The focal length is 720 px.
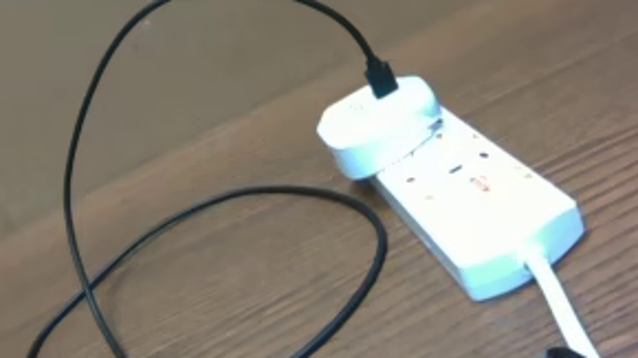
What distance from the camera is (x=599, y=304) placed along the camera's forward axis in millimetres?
335

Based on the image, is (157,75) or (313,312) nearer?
(313,312)

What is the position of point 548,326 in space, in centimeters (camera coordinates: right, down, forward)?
(9.5, 6.2, 33.4)

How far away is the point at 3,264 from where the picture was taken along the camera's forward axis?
577 mm

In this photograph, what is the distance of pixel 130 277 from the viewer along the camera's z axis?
48.4cm

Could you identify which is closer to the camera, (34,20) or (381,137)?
(381,137)

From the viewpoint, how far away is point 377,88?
431mm

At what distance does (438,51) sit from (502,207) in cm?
25.0

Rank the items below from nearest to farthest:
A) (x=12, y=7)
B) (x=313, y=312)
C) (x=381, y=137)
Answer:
(x=313, y=312) < (x=381, y=137) < (x=12, y=7)

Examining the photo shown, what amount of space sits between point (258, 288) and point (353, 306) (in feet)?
0.219

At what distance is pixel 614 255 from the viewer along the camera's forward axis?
1.162 feet

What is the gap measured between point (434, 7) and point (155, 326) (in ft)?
1.256

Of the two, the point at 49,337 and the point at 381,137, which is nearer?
the point at 381,137

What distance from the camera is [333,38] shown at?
2.090 ft

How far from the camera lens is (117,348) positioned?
1.383 ft

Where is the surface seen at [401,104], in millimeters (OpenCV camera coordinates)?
(45, -44, 424)

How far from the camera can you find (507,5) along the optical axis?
0.610 m

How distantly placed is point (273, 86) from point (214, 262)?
0.224 meters

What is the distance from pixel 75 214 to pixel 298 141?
8.13 inches

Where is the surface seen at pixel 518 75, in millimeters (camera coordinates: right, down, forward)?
(132, -72, 515)

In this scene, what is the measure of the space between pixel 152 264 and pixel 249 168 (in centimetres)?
11.0

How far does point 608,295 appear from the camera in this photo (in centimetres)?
33.7

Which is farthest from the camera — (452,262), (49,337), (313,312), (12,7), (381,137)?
(12,7)
